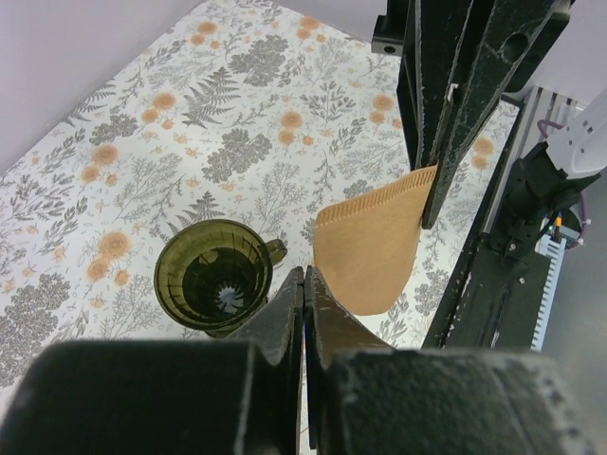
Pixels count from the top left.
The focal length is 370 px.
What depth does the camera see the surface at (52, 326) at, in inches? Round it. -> 20
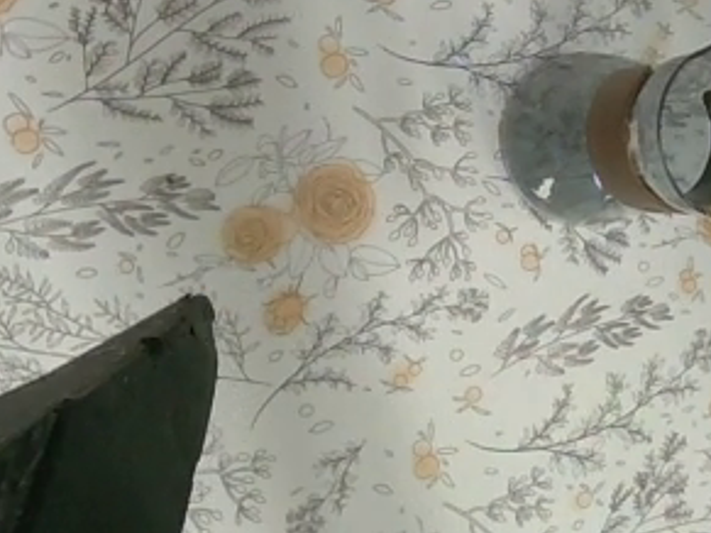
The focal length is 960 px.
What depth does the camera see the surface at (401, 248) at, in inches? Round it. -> 19
